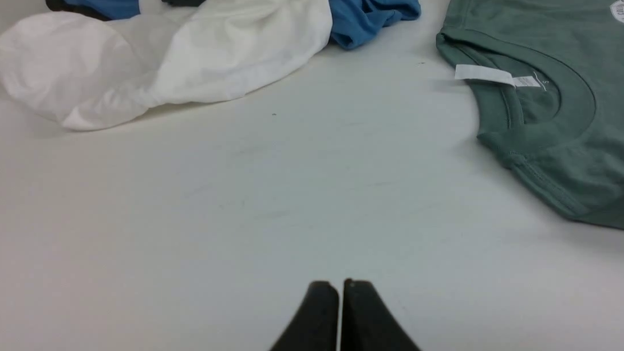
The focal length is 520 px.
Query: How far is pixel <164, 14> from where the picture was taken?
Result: 50.5cm
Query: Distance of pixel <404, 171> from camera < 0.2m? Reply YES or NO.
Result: NO
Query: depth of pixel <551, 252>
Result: 27.8cm
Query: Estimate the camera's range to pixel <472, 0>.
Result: 53.4cm
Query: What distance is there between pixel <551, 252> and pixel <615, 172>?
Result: 8.1cm
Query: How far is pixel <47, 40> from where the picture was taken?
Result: 47.0cm
